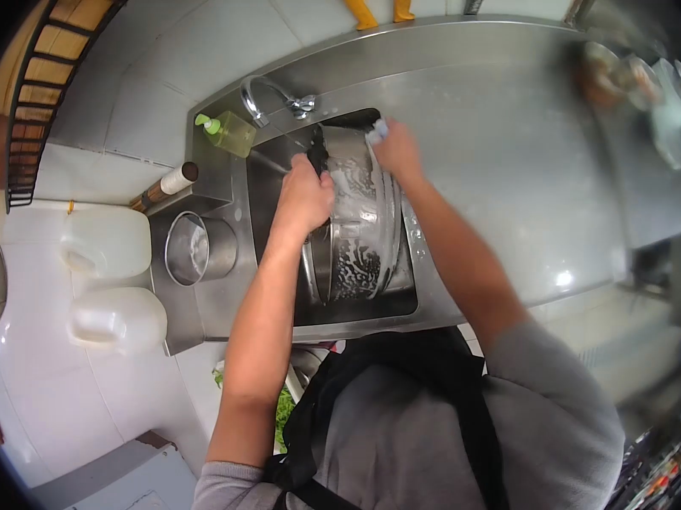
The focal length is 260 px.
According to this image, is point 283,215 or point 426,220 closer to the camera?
point 283,215

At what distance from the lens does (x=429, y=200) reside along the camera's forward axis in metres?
0.332

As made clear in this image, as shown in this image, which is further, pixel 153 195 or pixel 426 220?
pixel 153 195

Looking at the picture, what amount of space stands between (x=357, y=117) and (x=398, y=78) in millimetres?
141

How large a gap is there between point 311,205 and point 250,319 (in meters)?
0.150

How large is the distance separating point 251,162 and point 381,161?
38.8cm

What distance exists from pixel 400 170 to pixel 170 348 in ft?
2.290

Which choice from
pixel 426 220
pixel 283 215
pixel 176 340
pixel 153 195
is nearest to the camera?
pixel 283 215

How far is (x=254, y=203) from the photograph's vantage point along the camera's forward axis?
2.056 feet

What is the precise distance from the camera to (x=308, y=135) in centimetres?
59.4

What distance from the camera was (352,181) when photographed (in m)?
0.411

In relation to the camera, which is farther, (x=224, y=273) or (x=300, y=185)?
(x=224, y=273)

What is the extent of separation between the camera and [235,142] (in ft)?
1.882

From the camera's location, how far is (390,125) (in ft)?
1.302

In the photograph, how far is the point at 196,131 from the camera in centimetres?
50.9

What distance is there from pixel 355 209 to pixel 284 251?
16.6 centimetres

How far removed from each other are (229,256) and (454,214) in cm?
51.8

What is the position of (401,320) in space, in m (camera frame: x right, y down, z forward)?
(0.123, 0.133, 0.510)

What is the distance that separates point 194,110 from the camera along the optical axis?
19.40 inches

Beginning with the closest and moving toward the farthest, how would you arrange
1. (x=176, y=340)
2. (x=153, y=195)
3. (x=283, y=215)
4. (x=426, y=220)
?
1. (x=283, y=215)
2. (x=426, y=220)
3. (x=153, y=195)
4. (x=176, y=340)

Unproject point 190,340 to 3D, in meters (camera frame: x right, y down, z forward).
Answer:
(-0.436, 0.247, 0.640)

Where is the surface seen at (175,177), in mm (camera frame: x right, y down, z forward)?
(-342, -156, 446)

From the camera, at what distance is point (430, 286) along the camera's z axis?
19.75 inches
